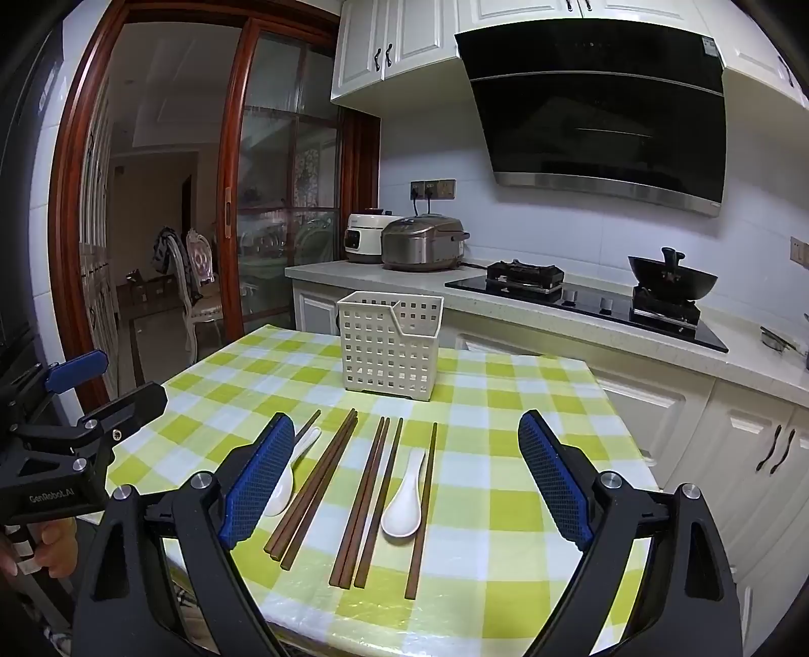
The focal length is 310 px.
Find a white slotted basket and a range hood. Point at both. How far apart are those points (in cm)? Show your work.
White slotted basket: at (389, 334), depth ~ 45.1 cm
Range hood: at (602, 105), depth ~ 63.7 cm
Offset across the image ~ 96.6 cm
Depth offset = 63.7 - 45.1 = 18.6 cm
Total distance = sqrt(offset across the image**2 + depth offset**2) = sqrt(96.6**2 + 18.6**2) = 98.4 cm
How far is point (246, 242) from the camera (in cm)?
124.1
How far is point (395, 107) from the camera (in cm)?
130.2
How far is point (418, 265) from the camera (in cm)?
112.7
